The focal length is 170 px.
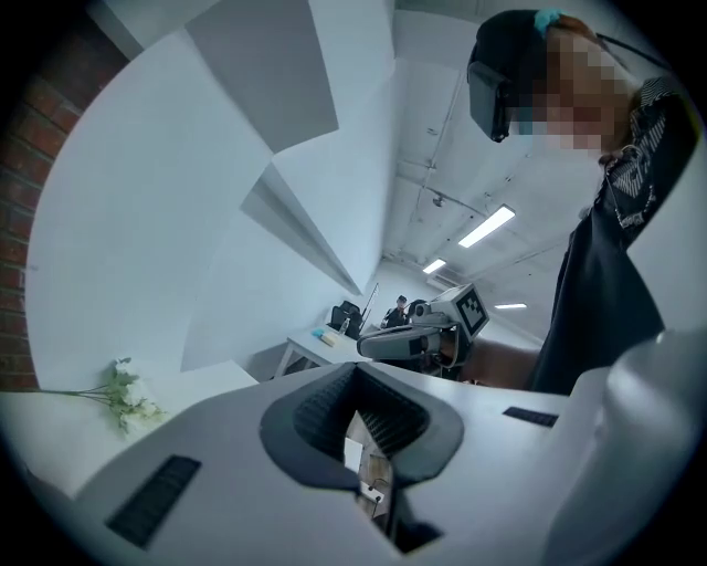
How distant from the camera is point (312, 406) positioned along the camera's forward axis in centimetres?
6.4

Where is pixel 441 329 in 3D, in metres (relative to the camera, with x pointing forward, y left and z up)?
(0.217, -0.126, -0.068)

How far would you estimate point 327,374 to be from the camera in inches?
3.40

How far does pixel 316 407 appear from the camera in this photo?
0.217ft

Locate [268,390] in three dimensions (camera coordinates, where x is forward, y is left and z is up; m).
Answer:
(0.063, 0.038, -0.049)

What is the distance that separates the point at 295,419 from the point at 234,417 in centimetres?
2.2

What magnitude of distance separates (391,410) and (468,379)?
253mm

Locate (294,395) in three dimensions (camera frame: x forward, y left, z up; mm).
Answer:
(63, 26, -50)

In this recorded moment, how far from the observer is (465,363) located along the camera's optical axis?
0.694 feet

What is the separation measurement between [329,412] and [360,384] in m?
0.026

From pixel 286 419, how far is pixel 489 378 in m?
0.337

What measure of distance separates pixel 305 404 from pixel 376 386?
38 millimetres

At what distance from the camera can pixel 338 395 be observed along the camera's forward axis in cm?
8.3

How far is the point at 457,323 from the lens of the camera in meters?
0.206

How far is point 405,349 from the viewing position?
0.620ft

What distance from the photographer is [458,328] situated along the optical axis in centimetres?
20.5

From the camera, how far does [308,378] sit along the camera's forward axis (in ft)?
0.263
